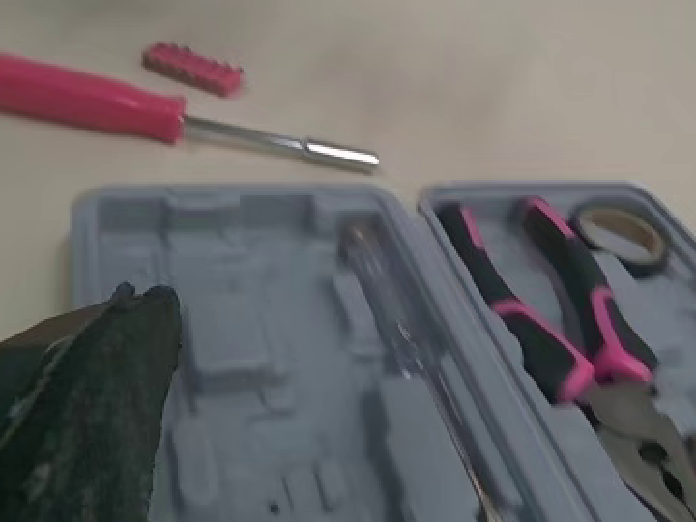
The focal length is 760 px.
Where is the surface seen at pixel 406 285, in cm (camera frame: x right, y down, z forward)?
(2.1, 0.9, 27.0)

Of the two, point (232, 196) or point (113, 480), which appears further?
point (232, 196)

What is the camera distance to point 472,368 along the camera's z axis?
0.239 meters

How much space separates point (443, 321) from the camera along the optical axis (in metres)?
0.254

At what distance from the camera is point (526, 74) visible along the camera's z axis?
0.467 m

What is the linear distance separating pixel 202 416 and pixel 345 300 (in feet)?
0.227

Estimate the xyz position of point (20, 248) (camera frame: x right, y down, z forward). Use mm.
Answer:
(-113, -4, 271)

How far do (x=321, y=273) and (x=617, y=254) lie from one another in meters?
0.127

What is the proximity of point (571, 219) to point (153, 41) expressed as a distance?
0.236 metres

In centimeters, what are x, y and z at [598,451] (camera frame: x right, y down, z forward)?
(7.4, 5.7, 22.4)

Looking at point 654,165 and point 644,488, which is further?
point 654,165

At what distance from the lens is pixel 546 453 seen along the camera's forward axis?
0.220 m

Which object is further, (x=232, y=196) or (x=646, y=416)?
(x=232, y=196)

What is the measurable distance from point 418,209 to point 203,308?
10.5cm

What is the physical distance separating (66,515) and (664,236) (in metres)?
0.307

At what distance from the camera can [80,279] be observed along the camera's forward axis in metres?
0.236

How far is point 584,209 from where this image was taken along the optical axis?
1.080 feet

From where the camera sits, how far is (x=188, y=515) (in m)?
0.195

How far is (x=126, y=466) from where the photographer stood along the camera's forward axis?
0.079m

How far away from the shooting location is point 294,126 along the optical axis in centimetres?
36.6

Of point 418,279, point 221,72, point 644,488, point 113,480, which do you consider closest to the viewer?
point 113,480

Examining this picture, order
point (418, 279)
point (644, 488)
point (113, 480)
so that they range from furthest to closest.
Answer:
point (418, 279)
point (644, 488)
point (113, 480)

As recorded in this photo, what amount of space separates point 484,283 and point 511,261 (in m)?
0.023
